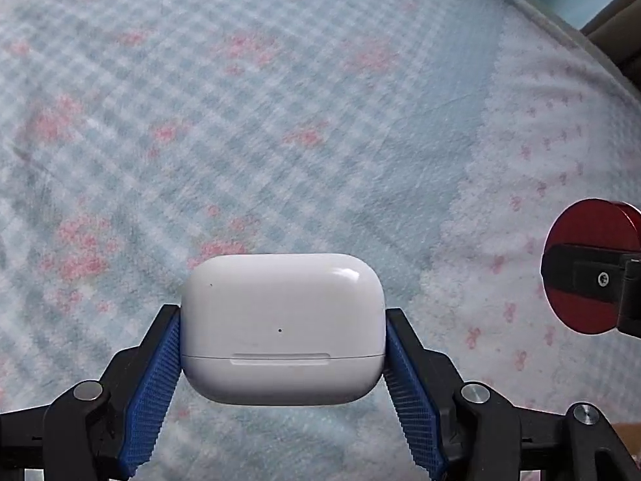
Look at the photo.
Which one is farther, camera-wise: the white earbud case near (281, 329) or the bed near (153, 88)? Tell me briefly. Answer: The bed is farther.
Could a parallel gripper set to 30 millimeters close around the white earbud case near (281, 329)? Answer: no
